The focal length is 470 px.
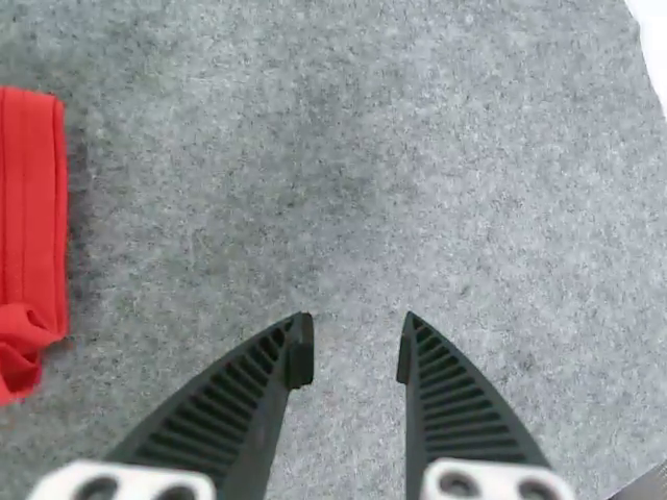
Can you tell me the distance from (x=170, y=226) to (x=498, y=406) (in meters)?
0.18

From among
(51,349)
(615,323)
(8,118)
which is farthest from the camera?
(615,323)

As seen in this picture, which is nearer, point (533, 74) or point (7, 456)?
point (7, 456)

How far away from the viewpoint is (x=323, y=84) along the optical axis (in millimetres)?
266

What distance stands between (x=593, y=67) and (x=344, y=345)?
0.27 meters

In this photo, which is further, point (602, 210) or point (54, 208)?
point (602, 210)

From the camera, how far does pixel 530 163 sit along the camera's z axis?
0.31 m

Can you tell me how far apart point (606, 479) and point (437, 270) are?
176 mm

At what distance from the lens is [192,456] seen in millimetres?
80

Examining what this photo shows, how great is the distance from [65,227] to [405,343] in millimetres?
146

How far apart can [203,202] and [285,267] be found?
0.05 meters

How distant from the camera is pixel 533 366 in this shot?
29.1 cm

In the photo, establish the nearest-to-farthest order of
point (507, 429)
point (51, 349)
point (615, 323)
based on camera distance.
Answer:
point (507, 429), point (51, 349), point (615, 323)

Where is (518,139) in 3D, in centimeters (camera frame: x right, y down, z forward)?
(11.5, -7.3, 31.0)

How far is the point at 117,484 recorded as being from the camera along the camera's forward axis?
0.231 ft

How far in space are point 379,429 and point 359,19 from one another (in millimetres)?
235

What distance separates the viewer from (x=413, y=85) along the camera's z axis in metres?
0.29

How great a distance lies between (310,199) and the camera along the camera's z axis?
0.25 m

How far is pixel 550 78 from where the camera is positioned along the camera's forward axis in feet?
1.07

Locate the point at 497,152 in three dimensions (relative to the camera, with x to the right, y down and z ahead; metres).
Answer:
(0.099, -0.063, 0.302)

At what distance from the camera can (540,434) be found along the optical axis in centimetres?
28.6

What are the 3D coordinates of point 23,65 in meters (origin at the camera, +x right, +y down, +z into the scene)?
(-0.147, -0.085, 0.215)
